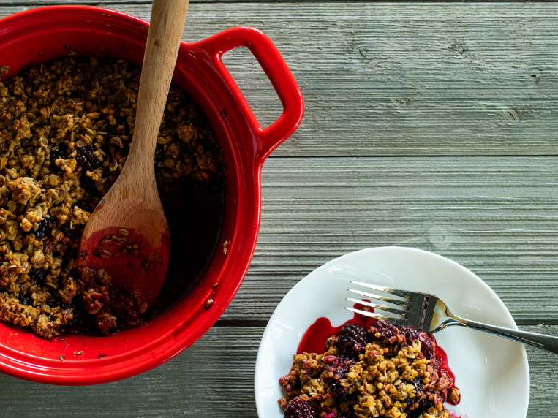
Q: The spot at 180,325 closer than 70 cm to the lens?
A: Yes.
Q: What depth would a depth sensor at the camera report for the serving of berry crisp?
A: 49.3 cm.
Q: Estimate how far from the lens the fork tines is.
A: 52.1 cm.
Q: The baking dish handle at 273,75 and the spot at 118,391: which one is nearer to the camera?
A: The baking dish handle at 273,75.
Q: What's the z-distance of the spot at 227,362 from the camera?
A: 55.0 cm.
